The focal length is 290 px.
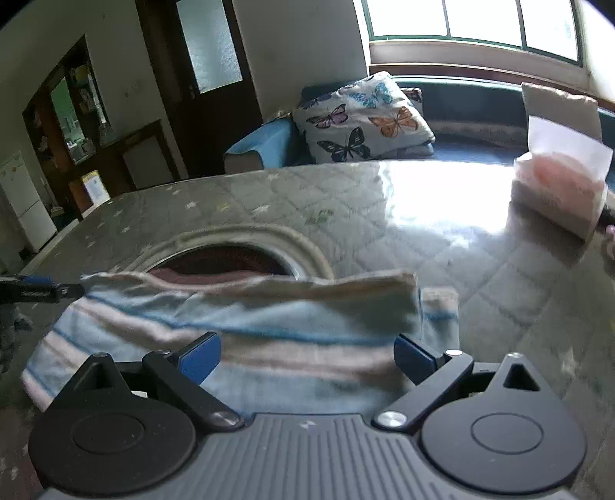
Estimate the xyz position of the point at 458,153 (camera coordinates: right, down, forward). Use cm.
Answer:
(79.5, -58.9, 126.7)

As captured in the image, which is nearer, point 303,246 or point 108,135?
point 303,246

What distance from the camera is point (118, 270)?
1.147ft

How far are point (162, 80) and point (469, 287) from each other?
102.97 inches

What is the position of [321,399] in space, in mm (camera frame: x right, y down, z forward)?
(9, 83, 165)

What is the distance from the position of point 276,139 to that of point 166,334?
1.254 metres

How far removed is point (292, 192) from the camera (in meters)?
0.407

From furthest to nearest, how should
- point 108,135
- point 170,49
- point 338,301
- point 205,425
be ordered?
point 108,135 > point 170,49 > point 338,301 > point 205,425

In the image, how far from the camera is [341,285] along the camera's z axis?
0.216 meters

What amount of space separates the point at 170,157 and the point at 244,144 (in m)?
1.445

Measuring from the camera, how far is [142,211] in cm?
50.9

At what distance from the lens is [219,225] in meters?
0.378

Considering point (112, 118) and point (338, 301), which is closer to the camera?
point (338, 301)

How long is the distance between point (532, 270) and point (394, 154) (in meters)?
1.215

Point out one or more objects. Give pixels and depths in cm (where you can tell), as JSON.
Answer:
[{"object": "table", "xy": [227, 262], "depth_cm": 31.2}, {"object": "tissue box", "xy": [561, 189]}]

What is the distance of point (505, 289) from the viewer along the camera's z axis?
0.652 feet

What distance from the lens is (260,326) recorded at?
8.68 inches

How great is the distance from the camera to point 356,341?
189 millimetres
